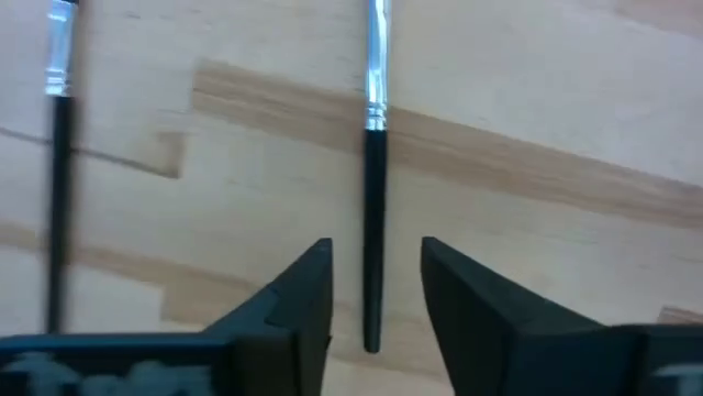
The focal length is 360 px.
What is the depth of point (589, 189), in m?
0.120
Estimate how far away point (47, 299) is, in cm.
14.1
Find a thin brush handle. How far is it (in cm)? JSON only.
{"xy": [377, 138], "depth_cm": 11.9}
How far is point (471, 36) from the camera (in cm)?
11.2
